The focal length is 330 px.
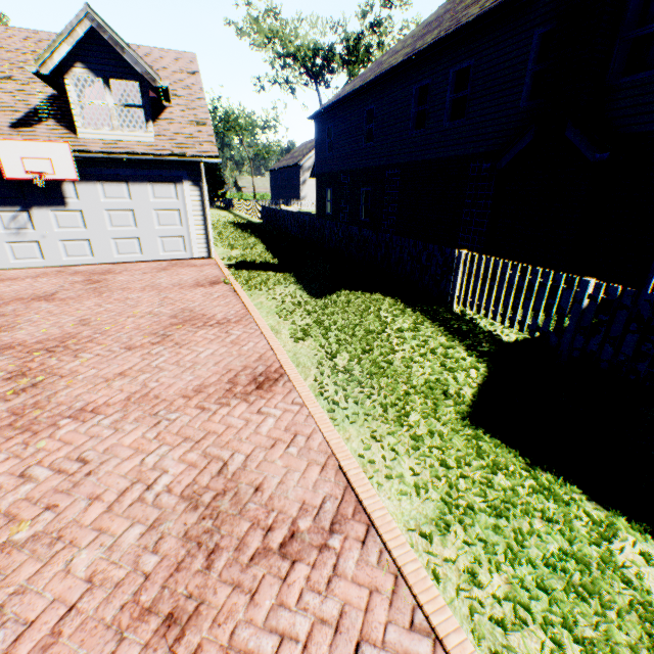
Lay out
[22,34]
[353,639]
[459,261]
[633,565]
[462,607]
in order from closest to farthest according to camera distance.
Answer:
1. [353,639]
2. [462,607]
3. [633,565]
4. [459,261]
5. [22,34]

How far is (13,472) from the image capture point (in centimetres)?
343

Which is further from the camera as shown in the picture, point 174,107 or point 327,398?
point 174,107

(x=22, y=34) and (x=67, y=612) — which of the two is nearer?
(x=67, y=612)

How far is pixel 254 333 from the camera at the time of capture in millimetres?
6551

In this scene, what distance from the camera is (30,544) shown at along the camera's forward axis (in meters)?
2.81

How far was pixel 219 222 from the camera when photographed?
1038 inches

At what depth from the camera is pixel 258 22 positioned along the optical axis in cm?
3180

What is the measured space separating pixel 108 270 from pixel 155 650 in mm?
11327

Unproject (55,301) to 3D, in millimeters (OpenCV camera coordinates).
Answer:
(-6621, -611, 7980)

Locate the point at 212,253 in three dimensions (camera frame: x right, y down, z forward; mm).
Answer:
(-4403, -2798, 12523)

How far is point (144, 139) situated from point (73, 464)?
11.1 meters

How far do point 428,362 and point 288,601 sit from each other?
4.03 m

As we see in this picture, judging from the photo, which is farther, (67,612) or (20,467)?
(20,467)

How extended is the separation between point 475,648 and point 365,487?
1.38m

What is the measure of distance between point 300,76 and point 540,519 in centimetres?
4500

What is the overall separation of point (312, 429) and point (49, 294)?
8.49 metres

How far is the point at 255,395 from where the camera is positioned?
472cm

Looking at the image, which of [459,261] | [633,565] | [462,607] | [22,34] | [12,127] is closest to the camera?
[462,607]

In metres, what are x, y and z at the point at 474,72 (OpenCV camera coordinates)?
(4.43, -7.66, 9.82)

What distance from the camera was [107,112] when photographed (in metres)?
15.6

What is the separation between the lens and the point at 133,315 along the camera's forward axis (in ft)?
23.9

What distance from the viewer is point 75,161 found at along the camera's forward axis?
10.2 meters
